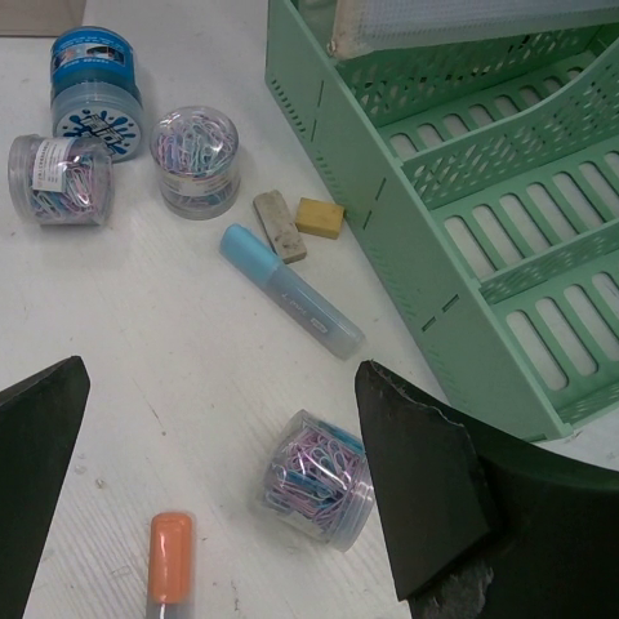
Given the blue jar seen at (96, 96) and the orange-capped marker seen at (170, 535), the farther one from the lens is the blue jar.
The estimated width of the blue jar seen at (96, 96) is 59 mm.
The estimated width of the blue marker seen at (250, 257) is 23 mm.
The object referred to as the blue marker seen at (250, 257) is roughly 117 mm long.
